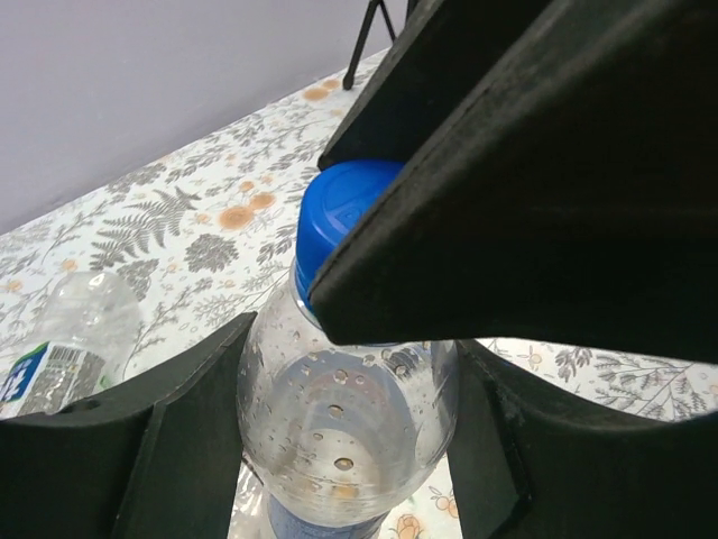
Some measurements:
In this image, the closer of the blue cap at pixel column 338, row 197 and the bottle at pixel column 348, row 426 to the gripper's fingertips is the bottle.
For the floral table cover at pixel column 195, row 227 to get to the bottle at pixel column 348, row 426, it must be dragged across the image to the right.
In image terms, the vertical direction the floral table cover at pixel column 195, row 227 must move to reach the bottle at pixel column 348, row 426 is down.
the depth move for the blue cap at pixel column 338, row 197 to reach the floral table cover at pixel column 195, row 227, relative to the camera, is farther
